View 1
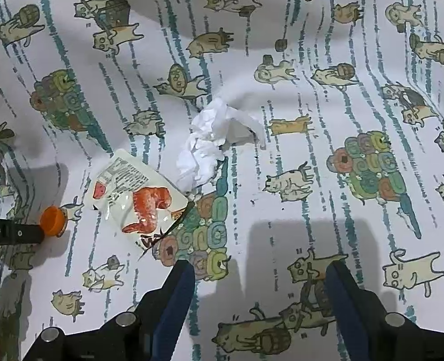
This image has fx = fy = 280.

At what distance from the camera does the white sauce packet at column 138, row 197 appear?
In camera coordinates, the white sauce packet at column 138, row 197 has a depth of 9.3 inches.
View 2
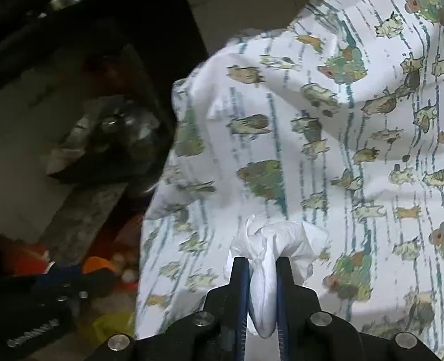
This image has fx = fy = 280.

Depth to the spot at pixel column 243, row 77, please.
Looking through the camera, the spot at pixel column 243, row 77 is about 11.9 inches away.
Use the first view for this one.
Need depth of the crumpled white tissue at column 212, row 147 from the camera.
The distance from the camera to the crumpled white tissue at column 212, row 147 is 9.6 inches.
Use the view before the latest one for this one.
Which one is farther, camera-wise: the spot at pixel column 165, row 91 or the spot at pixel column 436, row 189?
As for the spot at pixel column 165, row 91 and the spot at pixel column 436, row 189, the farther away is the spot at pixel column 165, row 91.
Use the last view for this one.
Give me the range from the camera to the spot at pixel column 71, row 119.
By my estimate, the spot at pixel column 71, row 119 is 33.3 inches from the camera.
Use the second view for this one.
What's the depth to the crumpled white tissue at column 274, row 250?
Measured from the camera, the crumpled white tissue at column 274, row 250 is 4.9 inches away.
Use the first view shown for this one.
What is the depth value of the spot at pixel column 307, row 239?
By my estimate, the spot at pixel column 307, row 239 is 7.6 inches from the camera.
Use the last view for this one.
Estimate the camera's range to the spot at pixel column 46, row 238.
The estimated depth of the spot at pixel column 46, row 238 from the camera is 27.8 inches.
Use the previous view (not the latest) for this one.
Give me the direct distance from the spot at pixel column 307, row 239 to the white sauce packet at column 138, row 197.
In the real scene, the spot at pixel column 307, row 239 and the white sauce packet at column 138, row 197 are separated by 5.8 inches, point to point.
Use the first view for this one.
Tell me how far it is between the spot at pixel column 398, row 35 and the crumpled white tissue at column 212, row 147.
Straight-line distance, the spot at pixel column 398, row 35 to the crumpled white tissue at column 212, row 147: 9.4 inches.
